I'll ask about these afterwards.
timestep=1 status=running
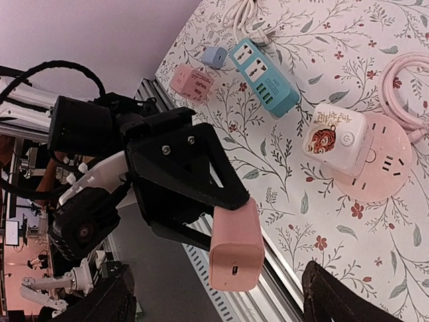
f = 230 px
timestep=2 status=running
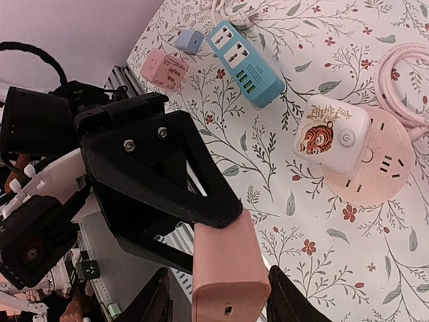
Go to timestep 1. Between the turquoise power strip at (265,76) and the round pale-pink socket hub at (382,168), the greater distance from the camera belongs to the turquoise power strip.
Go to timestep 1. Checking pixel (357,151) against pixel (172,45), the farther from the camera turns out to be pixel (172,45).
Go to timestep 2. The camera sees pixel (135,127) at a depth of 12 cm.
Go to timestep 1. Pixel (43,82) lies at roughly 53 cm from the camera.
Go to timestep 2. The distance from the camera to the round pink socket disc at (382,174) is 18 cm.
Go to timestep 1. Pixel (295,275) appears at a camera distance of 27 cm.
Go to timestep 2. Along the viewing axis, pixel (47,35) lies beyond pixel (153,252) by 30 cm.
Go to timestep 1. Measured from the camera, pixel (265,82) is 33 cm away.
